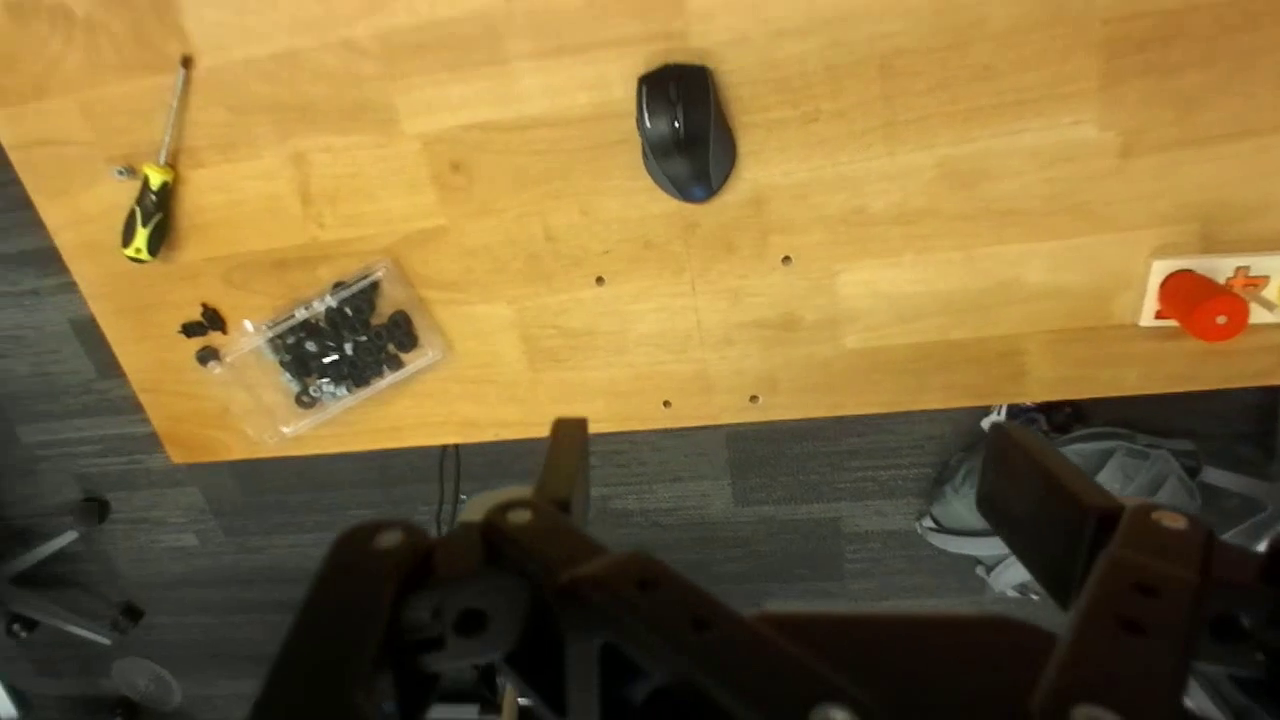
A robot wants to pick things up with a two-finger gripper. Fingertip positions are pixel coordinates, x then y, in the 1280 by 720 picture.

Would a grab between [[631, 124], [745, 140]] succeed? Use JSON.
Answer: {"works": true}

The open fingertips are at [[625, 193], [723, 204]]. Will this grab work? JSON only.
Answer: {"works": false, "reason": "slips"}

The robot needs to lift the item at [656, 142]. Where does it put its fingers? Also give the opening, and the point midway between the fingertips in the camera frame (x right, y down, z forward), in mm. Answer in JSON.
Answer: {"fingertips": [[630, 134], [747, 133]], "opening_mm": 90, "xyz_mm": [36, -178, 567]}

